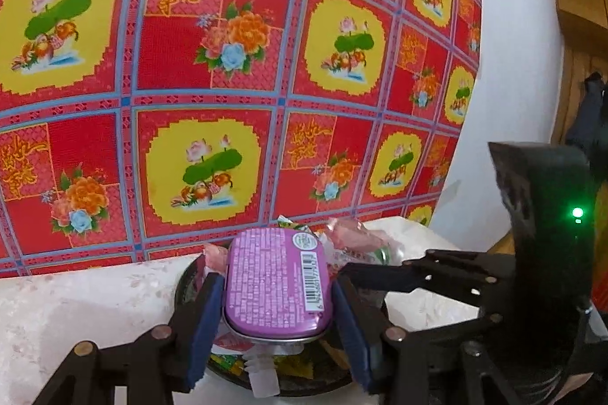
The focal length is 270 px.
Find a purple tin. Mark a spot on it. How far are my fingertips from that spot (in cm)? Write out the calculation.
Where the fingertips would meet: pixel (275, 280), depth ≈ 13.1 cm
Purple tin: pixel (278, 298), depth ≈ 11.0 cm
Ahead = object depth - fingertip depth = 11.0 - 13.1 = -2.1 cm
Right of the fingertips ≈ 0.1 cm
Down from the fingertips ≈ 0.2 cm
Total distance = sqrt(ahead^2 + right^2 + down^2) = sqrt((-2.1)^2 + 0.1^2 + 0.2^2) = 2.1 cm
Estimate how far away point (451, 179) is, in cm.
52.9
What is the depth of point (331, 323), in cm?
10.9
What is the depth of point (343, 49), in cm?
25.1
